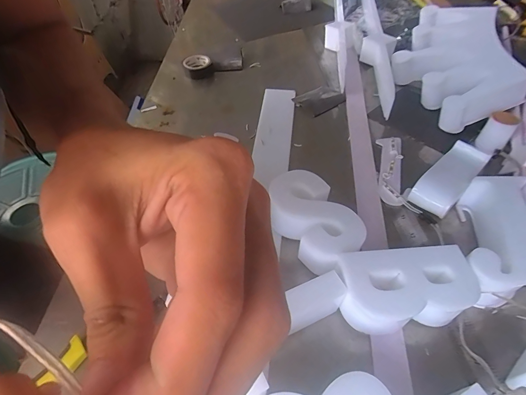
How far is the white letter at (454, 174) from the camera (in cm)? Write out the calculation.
Edges: (472, 145), (422, 209)
True size ≈ 9.4 cm
Apparent size = sqrt((472 - 422)^2 + (209 - 145)^2) = 81 px
Focal length ≈ 320 px
Distance from the camera = focal length * true size / apparent size = 320 * 9.4 / 81 = 37.1 cm
